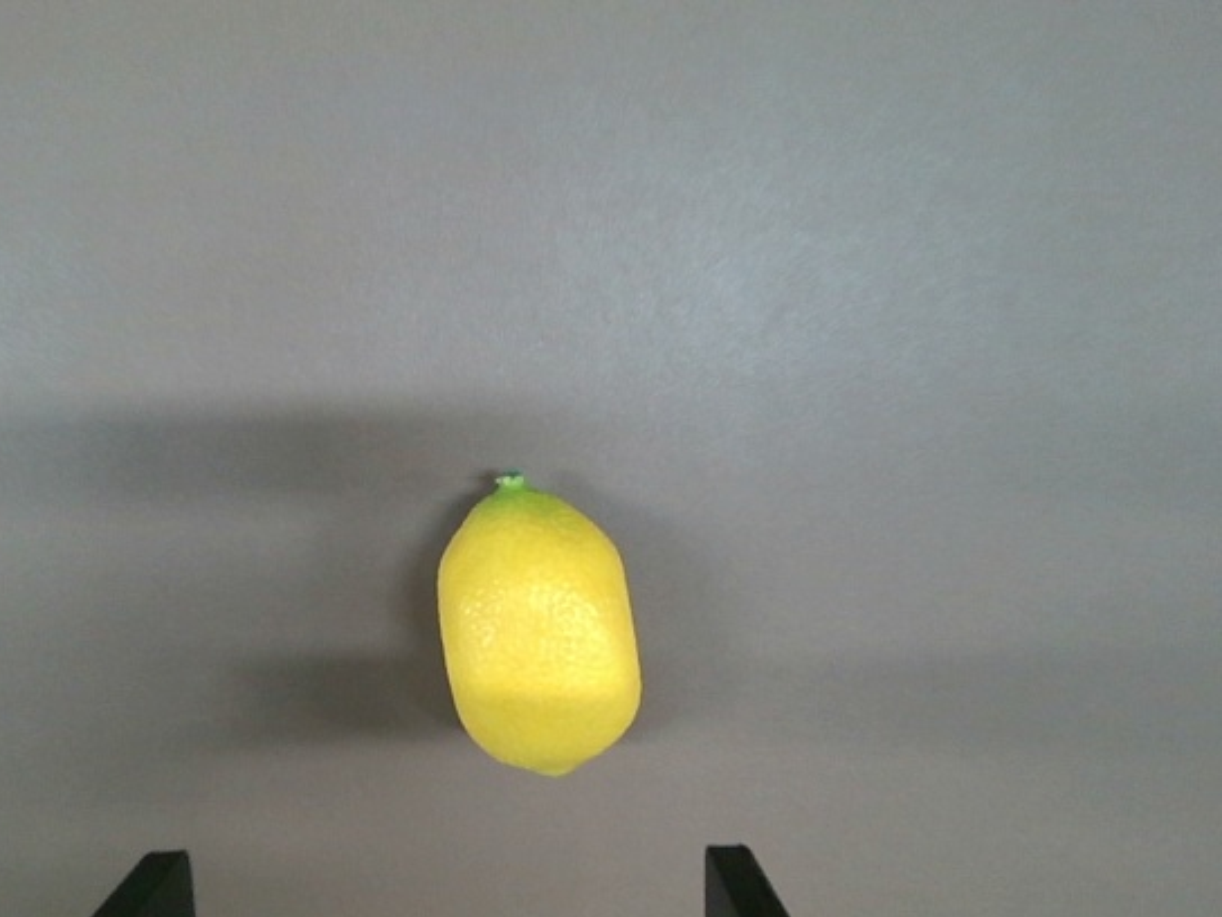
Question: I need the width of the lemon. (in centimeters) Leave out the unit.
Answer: 5.4

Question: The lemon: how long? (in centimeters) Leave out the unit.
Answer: 9.4

